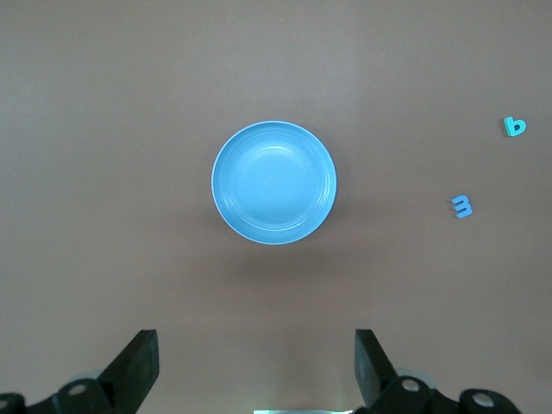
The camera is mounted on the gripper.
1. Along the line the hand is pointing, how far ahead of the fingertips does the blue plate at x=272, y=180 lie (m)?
0.391 m forward.
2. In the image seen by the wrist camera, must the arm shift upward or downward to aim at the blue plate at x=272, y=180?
It's up.
